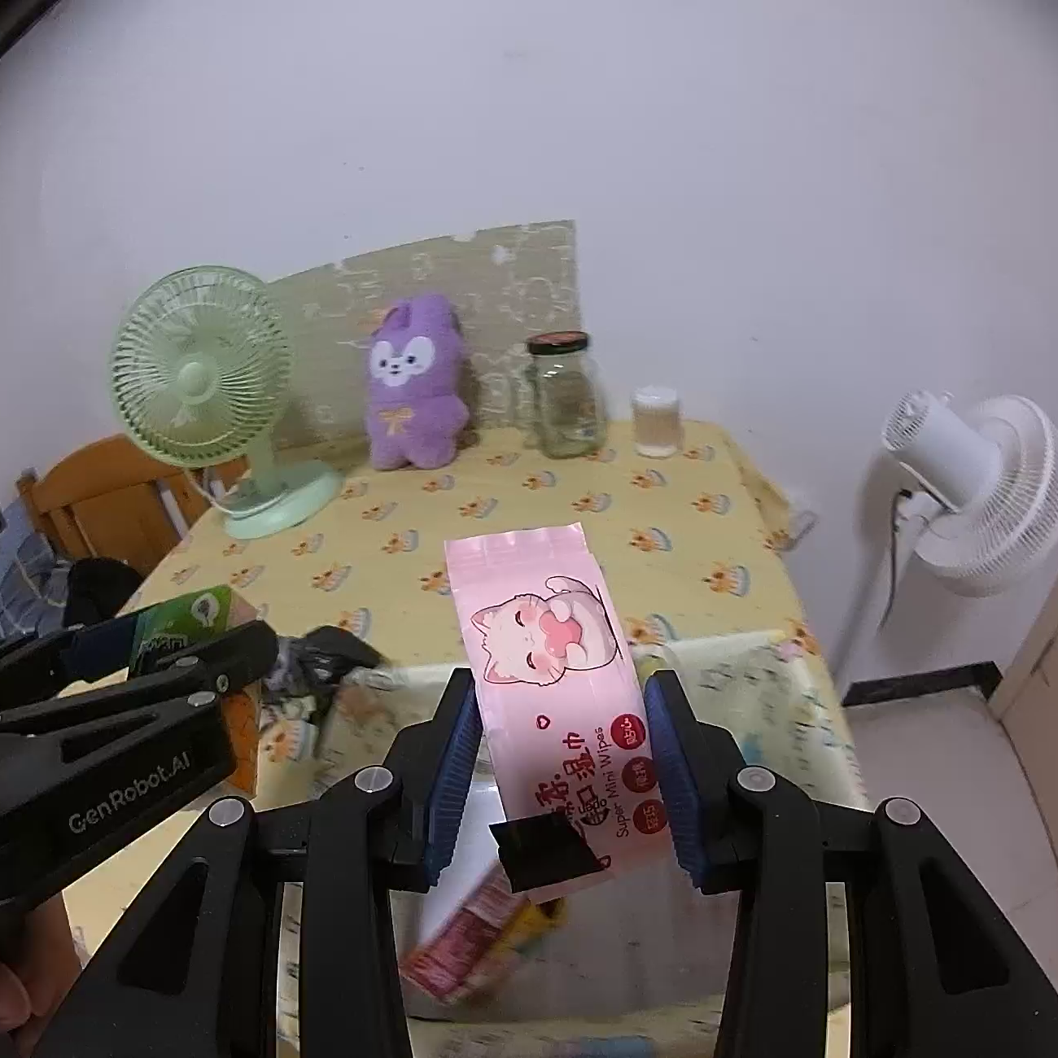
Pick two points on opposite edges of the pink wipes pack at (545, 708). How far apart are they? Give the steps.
True span ~ 3.7 cm
Edges: (483, 724), (638, 687)
Span in the image = sqrt((638 - 483)**2 + (724 - 687)**2) = 159 px
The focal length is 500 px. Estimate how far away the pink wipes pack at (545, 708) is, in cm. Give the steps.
Distance from the camera = focal length * true span / span in the image = 500 * 3.7 / 159 = 11.6 cm
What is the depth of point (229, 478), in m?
0.708
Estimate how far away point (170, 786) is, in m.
0.069
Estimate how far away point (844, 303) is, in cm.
53.4
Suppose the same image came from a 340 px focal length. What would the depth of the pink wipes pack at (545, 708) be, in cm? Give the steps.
Distance from the camera = focal length * true span / span in the image = 340 * 3.7 / 159 = 7.9 cm
